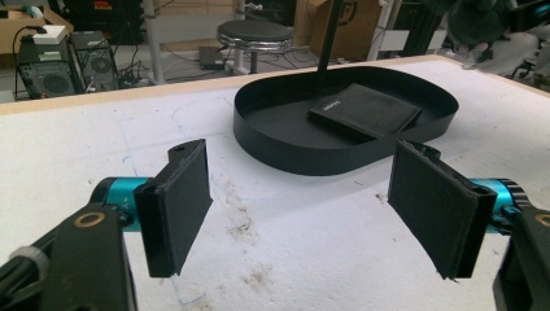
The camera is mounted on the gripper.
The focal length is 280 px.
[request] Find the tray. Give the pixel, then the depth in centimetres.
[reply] column 305, row 158, 24.3 cm
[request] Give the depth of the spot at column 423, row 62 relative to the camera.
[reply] 61.6 cm
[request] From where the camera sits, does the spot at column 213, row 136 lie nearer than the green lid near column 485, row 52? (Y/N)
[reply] The camera can't see the green lid from here.
